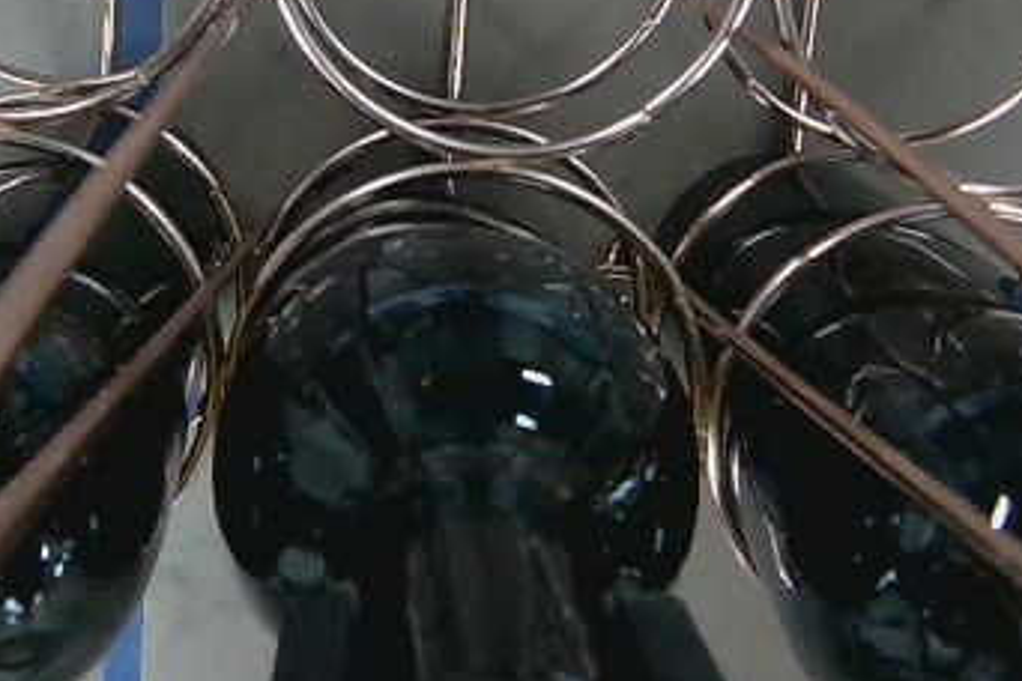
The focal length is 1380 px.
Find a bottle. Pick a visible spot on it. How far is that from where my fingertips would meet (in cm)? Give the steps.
Where the fingertips would meet: at (484, 680), depth ≈ 16.0 cm
Bottle: at (455, 440), depth ≈ 17.8 cm
Forward = object depth − fingertip depth = 17.8 − 16.0 = 1.8 cm
Right of the fingertips ≈ -0.3 cm
Down from the fingertips ≈ -2.4 cm
Total distance = √(forward² + right² + down²) = √(1.8² + (-0.3)² + (-2.4)²) = 3.0 cm
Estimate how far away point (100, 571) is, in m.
0.192
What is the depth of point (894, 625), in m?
0.200
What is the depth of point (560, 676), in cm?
13.0
